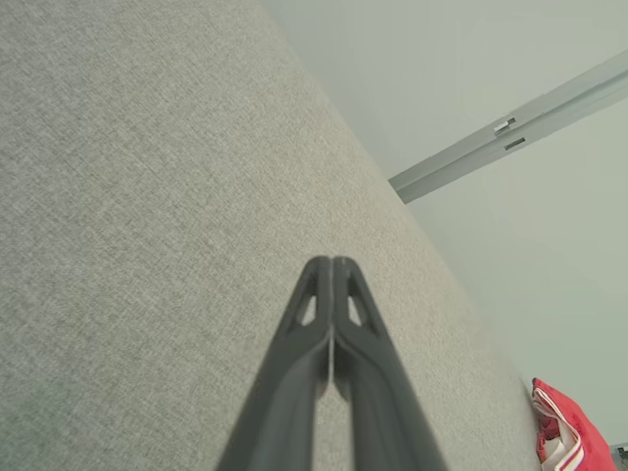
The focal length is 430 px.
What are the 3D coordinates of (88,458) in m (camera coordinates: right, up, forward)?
(-0.075, -0.074, 0.140)

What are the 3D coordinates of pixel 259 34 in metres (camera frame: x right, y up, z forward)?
(-0.044, 0.164, 0.352)

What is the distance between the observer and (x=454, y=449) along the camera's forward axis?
316 mm

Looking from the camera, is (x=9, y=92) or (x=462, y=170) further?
(x=462, y=170)

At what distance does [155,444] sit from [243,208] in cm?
12.7

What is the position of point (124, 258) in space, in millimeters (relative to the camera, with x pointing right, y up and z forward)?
(-76, -9, 174)

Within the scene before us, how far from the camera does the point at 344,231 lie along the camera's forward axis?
321mm

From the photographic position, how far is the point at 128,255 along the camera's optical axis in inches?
6.91

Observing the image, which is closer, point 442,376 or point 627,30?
point 442,376

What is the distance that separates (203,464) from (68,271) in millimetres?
91

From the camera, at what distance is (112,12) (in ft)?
0.735

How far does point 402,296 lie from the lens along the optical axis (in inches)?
13.92

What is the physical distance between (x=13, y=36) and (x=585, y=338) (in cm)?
116.6

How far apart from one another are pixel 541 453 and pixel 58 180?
0.564 metres

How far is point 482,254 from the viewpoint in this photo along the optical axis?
35.85 inches

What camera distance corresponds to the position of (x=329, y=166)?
34.8 centimetres

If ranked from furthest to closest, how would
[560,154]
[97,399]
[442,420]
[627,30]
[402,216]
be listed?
[560,154] > [627,30] > [402,216] > [442,420] > [97,399]

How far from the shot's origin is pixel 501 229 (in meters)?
0.869

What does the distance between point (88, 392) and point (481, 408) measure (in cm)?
35.7

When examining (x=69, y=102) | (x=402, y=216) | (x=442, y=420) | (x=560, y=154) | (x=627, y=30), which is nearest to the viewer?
(x=69, y=102)

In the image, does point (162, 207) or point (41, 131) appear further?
point (162, 207)

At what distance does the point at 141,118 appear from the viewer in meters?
0.209

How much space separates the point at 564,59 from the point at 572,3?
0.081 m
